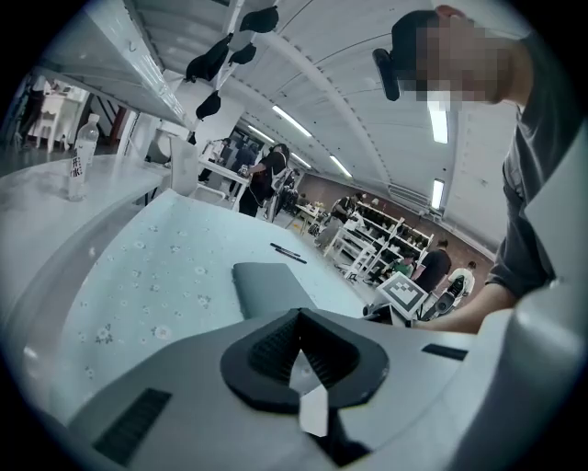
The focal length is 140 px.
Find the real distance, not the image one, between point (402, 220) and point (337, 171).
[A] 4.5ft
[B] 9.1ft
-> [B]
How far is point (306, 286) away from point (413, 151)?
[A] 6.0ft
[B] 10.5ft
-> [B]
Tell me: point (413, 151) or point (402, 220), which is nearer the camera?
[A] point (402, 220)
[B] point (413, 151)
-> [B]
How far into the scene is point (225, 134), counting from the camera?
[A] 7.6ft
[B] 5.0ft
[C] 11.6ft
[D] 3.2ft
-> [C]
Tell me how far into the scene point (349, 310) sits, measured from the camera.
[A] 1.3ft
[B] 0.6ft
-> [A]
